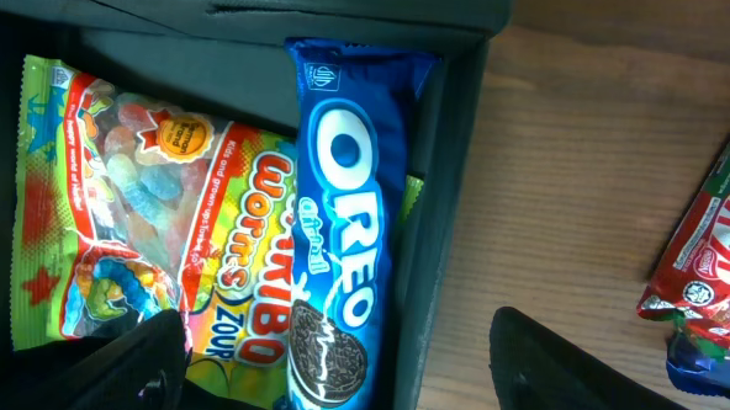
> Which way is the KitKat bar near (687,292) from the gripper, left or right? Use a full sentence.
Measured against the claw, the KitKat bar near (687,292) lies right.
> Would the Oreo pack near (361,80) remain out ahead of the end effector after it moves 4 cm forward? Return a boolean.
true
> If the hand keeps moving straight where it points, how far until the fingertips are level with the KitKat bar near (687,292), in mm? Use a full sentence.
The along-axis distance from the fingertips to the KitKat bar near (687,292) works out to 58 mm.
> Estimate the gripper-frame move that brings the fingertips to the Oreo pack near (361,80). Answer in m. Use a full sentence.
In the end effector's own frame, reaching the Oreo pack near (361,80) takes a move of 0.011 m to the right, 0.048 m up and 0.079 m forward.
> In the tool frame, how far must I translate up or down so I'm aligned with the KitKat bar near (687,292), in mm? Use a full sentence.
The up/down offset of the KitKat bar near (687,292) from the tool axis, in the gripper's own frame, is 31 mm down.
